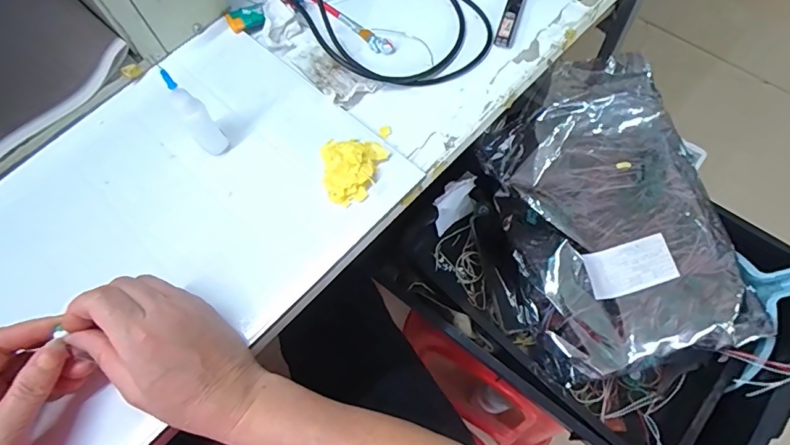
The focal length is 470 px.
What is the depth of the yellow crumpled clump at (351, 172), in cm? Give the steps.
Edges: (320, 154), (390, 154)
Physical size ~ 5.8 cm
Size in pixels = 390 - 320 = 70 px
Distance from the camera = focal length * physical size / size in pixels = 470 * 5.8 / 70 = 38.9 cm
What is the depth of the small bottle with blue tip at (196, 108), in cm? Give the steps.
Edges: (159, 66), (219, 154)
Physical size ~ 8.9 cm
Size in pixels = sqrt((219 - 159)**2 + (154 - 66)**2) = 107 px
Distance from the camera = focal length * physical size / size in pixels = 470 * 8.9 / 107 = 39.1 cm
